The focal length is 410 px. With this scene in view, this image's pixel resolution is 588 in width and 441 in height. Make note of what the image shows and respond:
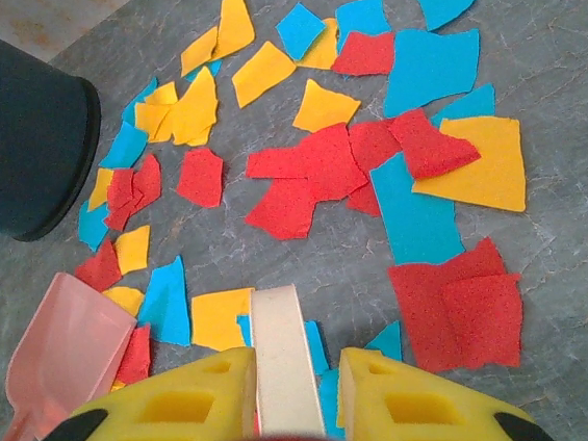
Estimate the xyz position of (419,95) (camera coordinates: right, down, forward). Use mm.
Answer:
(87, -86, 276)

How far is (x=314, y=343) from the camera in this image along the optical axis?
10.85 inches

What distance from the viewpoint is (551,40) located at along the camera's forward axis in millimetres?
239

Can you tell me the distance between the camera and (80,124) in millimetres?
479

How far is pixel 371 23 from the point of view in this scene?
313mm

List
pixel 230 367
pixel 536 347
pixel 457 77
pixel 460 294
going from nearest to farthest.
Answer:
1. pixel 230 367
2. pixel 536 347
3. pixel 460 294
4. pixel 457 77

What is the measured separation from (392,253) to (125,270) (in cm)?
27.3

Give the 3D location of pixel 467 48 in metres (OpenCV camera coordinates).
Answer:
(0.116, -0.115, 0.265)

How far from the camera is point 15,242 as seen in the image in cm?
54.6

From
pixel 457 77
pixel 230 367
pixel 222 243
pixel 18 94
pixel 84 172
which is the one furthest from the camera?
pixel 84 172

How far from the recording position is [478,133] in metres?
0.247

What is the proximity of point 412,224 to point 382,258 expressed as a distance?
0.030 metres

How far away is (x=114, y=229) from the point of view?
1.405ft

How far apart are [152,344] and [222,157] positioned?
17.8 cm

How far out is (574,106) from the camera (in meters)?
0.224

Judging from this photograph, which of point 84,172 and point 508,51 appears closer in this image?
point 508,51

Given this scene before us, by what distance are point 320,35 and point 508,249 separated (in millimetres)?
227

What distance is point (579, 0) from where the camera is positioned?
236 mm

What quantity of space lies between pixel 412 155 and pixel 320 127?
83 mm

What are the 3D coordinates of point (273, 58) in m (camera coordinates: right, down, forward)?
(-0.019, -0.145, 0.361)

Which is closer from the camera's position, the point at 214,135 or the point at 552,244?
the point at 552,244

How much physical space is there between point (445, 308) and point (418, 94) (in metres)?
0.144

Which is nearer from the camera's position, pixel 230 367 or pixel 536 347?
pixel 230 367
